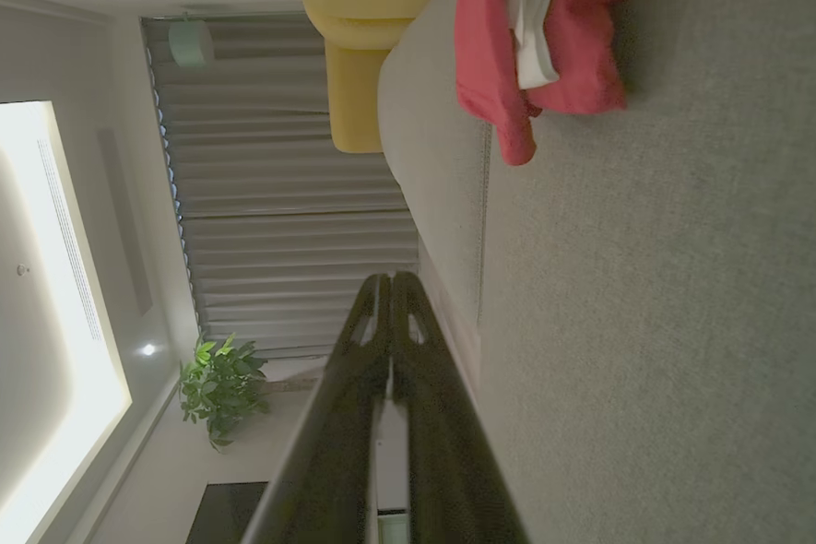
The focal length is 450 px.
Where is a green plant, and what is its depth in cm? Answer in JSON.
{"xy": [220, 383], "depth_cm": 331.1}
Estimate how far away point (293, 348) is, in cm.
430.0
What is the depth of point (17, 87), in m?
2.394
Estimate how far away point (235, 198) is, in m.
3.773
